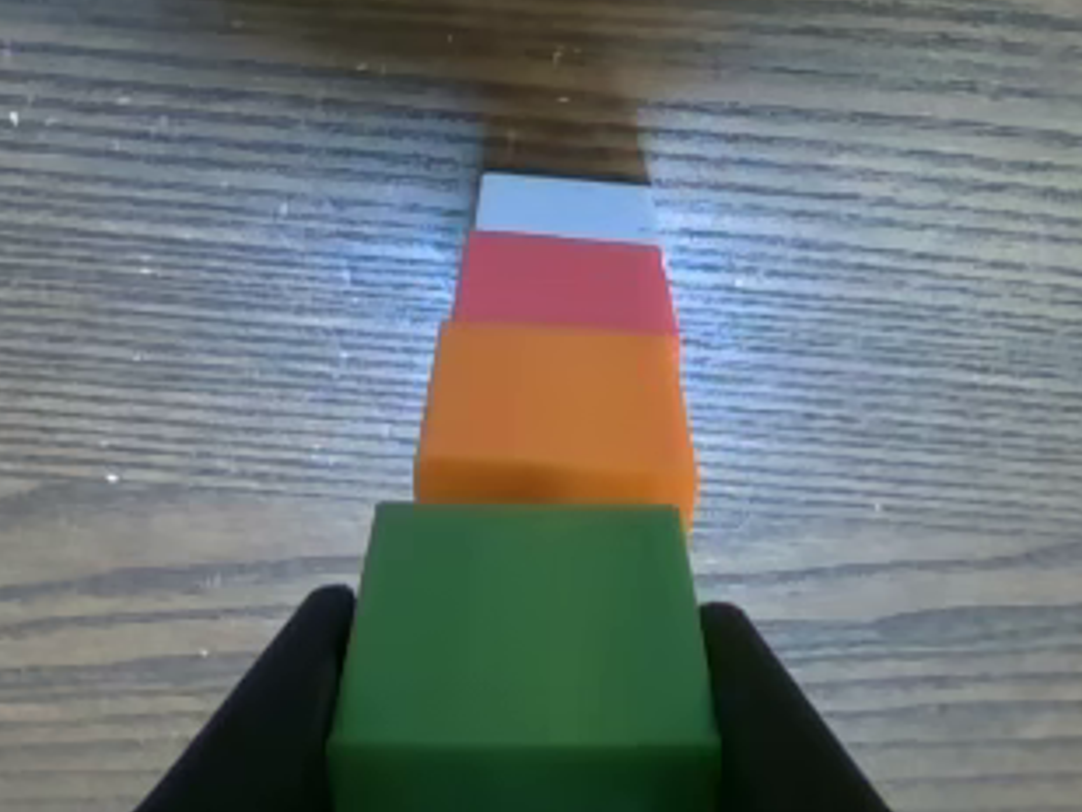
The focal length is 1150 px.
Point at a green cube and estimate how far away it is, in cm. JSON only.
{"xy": [519, 733], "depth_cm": 7.7}
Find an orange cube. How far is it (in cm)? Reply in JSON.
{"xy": [551, 404], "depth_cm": 11.1}
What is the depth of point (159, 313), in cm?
18.4
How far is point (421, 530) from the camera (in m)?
0.092
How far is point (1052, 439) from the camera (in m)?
0.191
